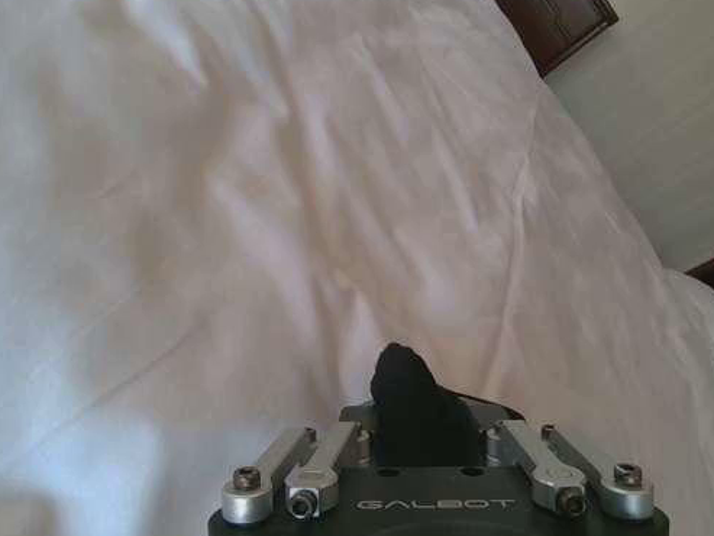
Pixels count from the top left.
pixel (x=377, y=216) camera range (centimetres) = 33.1
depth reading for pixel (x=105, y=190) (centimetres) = 18.8
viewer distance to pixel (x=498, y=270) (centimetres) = 39.8
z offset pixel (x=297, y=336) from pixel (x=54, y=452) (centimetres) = 7.6
